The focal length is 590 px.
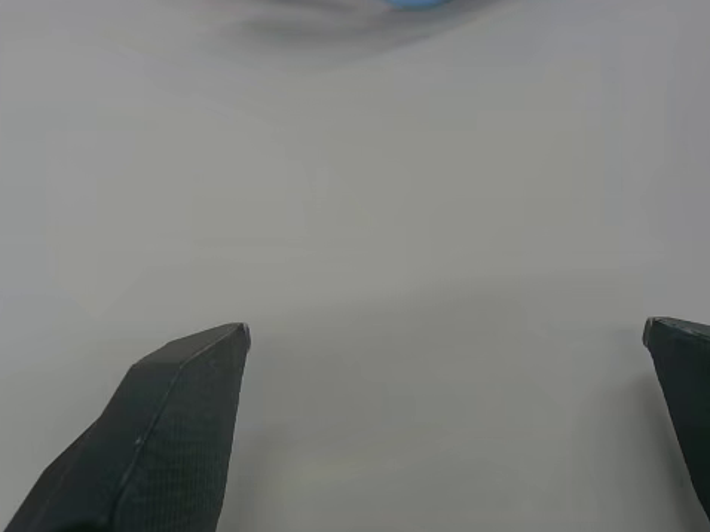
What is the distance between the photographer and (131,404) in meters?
0.068

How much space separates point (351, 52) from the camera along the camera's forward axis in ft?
0.611

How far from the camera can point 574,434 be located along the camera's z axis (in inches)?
3.83

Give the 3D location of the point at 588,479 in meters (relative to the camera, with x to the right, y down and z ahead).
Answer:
(0.039, 0.035, 0.093)

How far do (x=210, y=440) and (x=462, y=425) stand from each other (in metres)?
0.045

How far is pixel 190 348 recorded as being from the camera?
8.3 centimetres

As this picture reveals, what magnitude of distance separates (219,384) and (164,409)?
19mm

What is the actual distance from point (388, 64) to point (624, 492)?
5.34 inches

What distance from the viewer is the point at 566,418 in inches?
3.92

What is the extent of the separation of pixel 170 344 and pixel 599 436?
0.072m

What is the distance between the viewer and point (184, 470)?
7.1 centimetres

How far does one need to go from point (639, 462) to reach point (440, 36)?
0.137 meters

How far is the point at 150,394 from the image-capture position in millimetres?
69

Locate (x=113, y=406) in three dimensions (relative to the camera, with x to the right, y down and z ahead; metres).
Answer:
(-0.028, 0.016, 0.068)

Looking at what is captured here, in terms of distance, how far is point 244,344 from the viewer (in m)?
0.097

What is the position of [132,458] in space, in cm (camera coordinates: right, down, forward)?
(-2.3, 2.0, 6.0)

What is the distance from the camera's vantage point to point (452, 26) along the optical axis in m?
0.183
